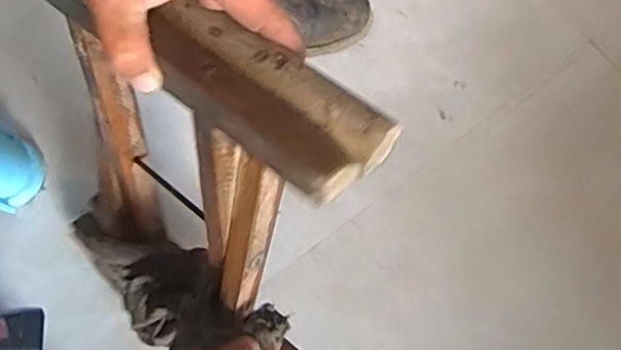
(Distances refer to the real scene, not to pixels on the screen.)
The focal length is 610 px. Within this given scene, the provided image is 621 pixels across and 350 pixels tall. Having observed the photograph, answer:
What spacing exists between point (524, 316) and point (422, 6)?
0.357 m

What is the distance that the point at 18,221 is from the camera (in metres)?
0.633

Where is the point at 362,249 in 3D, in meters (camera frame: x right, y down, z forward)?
(0.053, 0.077, 0.648)

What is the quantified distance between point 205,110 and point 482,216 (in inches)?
16.91

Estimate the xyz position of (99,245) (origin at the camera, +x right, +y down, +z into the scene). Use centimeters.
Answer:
(-20.2, 6.7, 56.8)

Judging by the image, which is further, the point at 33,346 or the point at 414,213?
the point at 414,213

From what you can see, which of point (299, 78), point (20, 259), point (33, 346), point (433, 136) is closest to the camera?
point (299, 78)

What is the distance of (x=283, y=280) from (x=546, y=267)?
26.5 centimetres

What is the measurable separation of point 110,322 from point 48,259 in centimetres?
9.7

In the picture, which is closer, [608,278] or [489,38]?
[608,278]

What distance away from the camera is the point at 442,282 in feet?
2.097

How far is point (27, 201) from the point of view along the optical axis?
2.103ft

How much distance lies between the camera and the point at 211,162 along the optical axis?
0.348 metres

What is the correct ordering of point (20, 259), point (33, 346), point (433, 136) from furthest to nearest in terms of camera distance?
point (433, 136) > point (20, 259) > point (33, 346)

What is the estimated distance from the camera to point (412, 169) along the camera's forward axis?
677mm

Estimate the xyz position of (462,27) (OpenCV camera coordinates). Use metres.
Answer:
(0.172, -0.168, 0.721)

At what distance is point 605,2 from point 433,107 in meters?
0.245

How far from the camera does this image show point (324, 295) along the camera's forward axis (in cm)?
63.5

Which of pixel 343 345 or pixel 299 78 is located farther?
pixel 343 345

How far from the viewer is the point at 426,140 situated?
68.5 centimetres

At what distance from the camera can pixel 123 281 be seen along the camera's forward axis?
560mm

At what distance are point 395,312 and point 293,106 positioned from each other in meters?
0.383

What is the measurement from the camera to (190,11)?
338 mm
